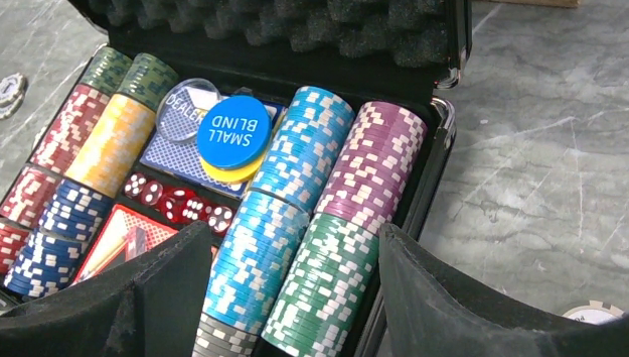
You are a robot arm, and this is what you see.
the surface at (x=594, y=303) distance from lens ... 0.207 metres.
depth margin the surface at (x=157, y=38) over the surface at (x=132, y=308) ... 0.244 metres.
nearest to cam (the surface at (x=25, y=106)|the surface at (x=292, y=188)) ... The surface at (x=292, y=188).
